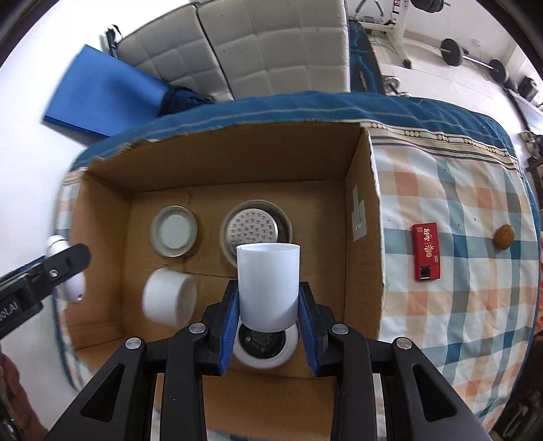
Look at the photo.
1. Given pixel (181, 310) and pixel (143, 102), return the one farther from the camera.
Pixel (143, 102)
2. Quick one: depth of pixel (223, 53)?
46.7 centimeters
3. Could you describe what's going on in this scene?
A black gripper is holding a white cylinder above an open cardboard box with several round items inside. The box sits on a checked cloth, where a small red item and a brown, roundish object also lie. Some exercise weights can be seen in the background.
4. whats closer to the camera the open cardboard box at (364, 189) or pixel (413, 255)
The open cardboard box at (364, 189)
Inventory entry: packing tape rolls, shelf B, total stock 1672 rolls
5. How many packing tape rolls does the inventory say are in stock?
1672 rolls.
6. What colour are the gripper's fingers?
Black.
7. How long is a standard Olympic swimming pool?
A standard Olympic swimming pool is 50 metres long.
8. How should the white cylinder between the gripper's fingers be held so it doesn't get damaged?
Grip it gently but firmly around its sides, without squeezing hard enough to dent it.
